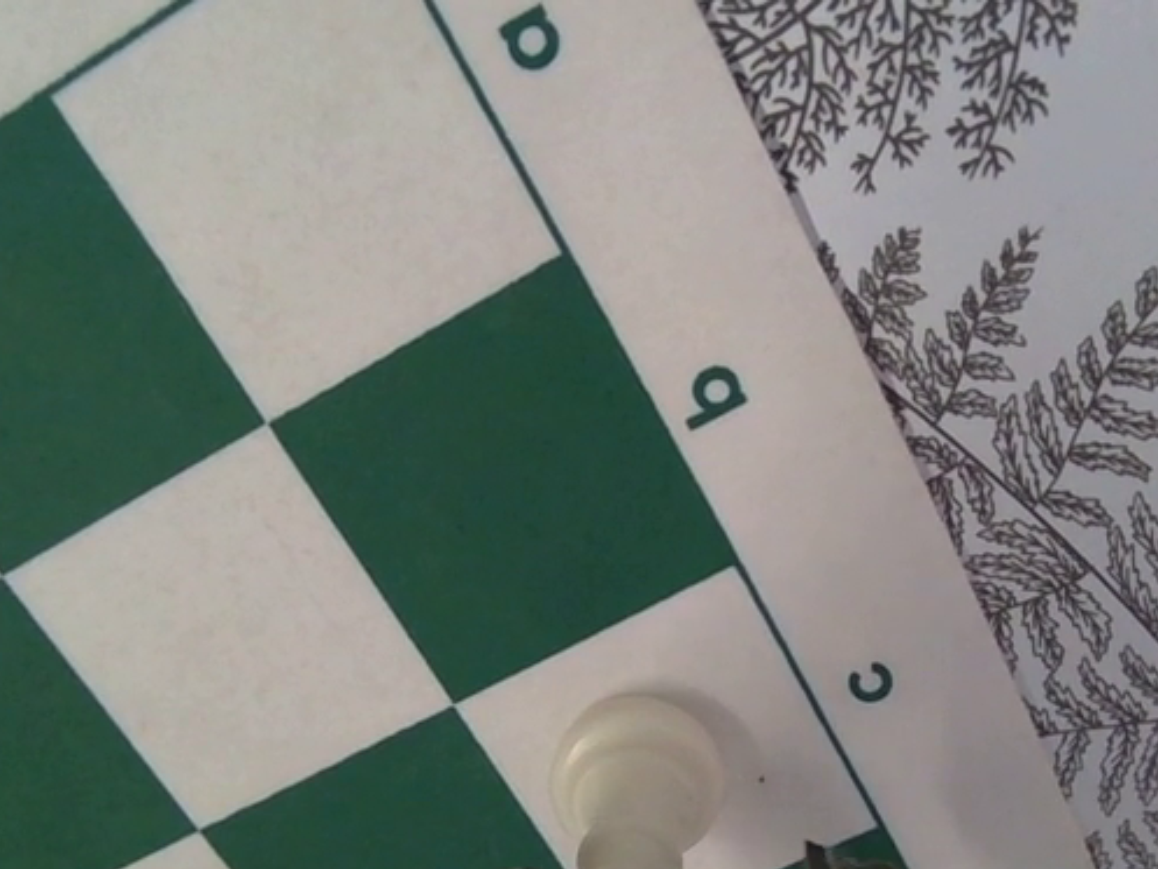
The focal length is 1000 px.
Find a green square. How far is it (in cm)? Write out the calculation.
Pixel: (490, 464)
Edge pixels: (420, 338), (588, 634)
Span in pixels = √((588 - 420)² + (634 - 338)²) = 340 px
Physical span ≈ 3.6 cm
Depth = focal length × physical span / span in pixels = 1000 × 3.6 / 340 = 10.6 cm
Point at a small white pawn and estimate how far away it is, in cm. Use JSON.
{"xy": [634, 774], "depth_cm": 11.1}
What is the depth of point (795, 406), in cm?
10.4
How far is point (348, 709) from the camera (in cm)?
11.5
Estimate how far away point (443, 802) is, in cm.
11.9
